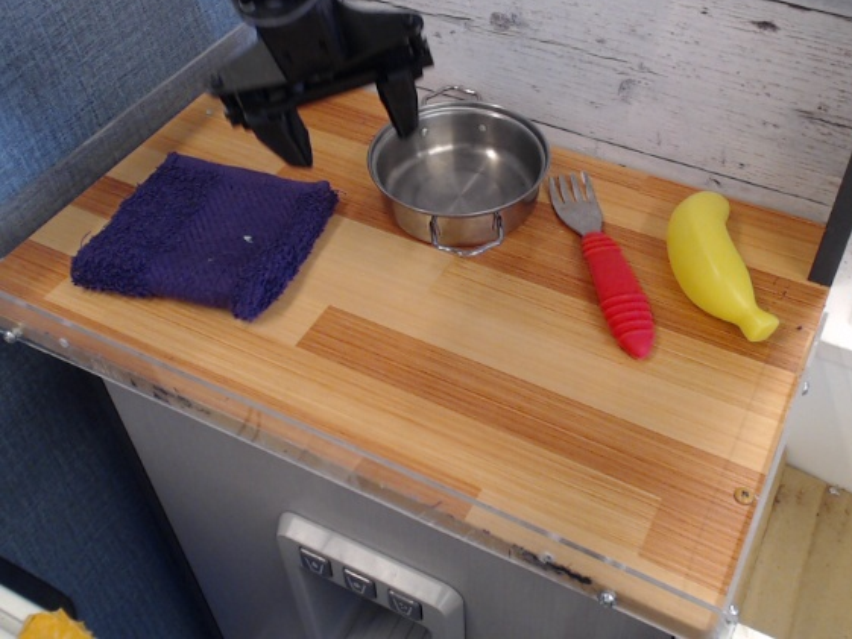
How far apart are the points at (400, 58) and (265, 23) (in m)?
0.073
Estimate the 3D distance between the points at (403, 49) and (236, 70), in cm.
7.7
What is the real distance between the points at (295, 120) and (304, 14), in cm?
9.8
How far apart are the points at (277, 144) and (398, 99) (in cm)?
6.4
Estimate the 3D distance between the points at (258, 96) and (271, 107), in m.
0.007
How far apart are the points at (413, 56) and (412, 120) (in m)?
0.036
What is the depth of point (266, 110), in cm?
42.8
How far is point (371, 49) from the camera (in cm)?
41.2
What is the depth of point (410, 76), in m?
0.430
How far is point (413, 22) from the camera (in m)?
0.415
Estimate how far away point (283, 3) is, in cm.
37.1
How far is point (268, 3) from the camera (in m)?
0.372
